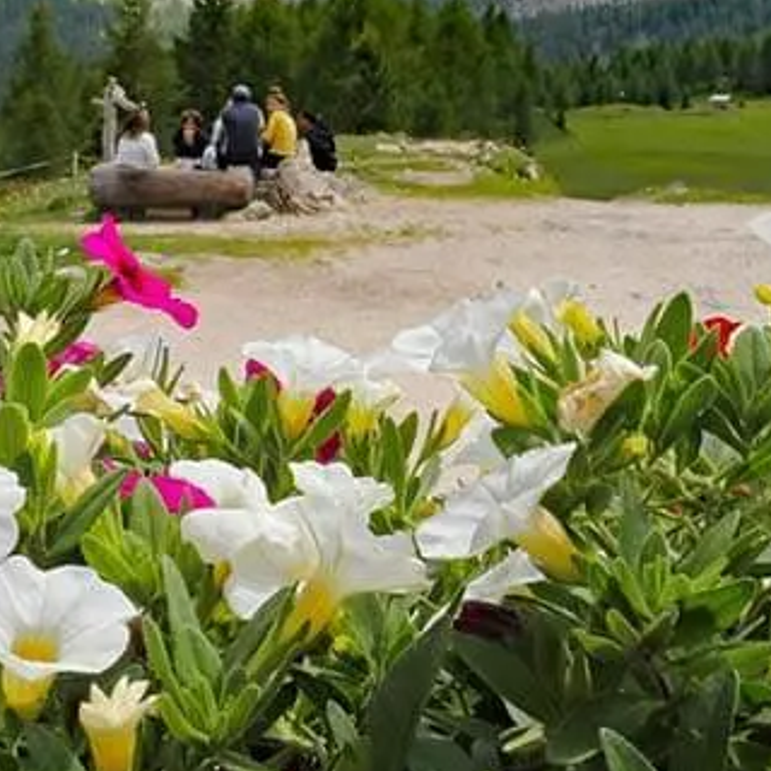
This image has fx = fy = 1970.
Length of the white flower at column 304, row 545? Tell me briefly.
Approximately 6.2 cm.
